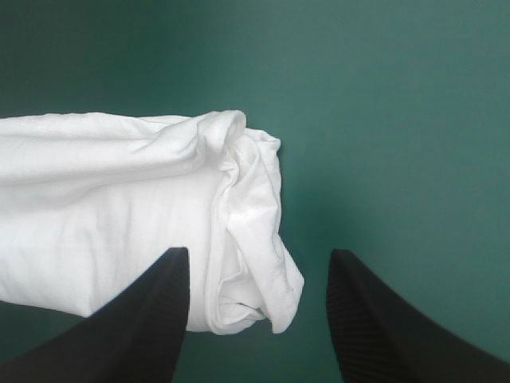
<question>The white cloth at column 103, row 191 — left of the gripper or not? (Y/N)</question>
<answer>Y</answer>
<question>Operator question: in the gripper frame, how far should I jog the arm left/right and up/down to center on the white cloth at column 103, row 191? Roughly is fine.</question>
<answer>left: 10cm, down: 3cm</answer>
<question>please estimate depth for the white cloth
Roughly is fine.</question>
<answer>27cm</answer>
